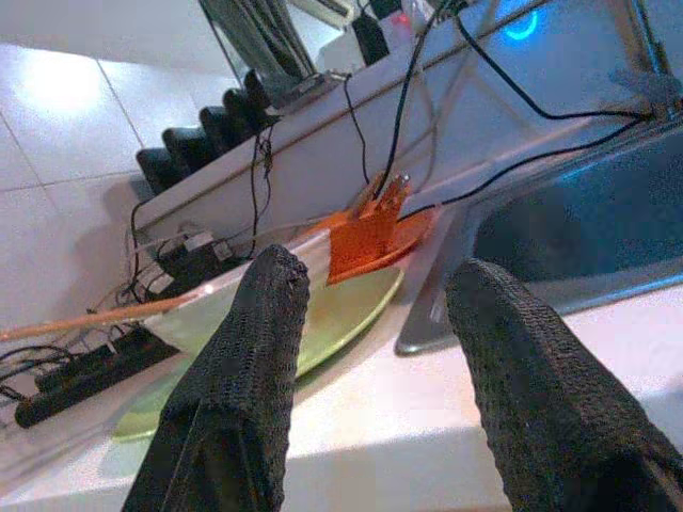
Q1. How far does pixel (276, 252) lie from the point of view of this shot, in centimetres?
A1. Approx. 10 centimeters.

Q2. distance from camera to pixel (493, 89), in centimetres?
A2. Approx. 58 centimeters.

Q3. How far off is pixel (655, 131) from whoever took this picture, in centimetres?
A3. Approx. 48 centimeters.

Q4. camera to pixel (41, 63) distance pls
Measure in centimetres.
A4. Approx. 87 centimeters.

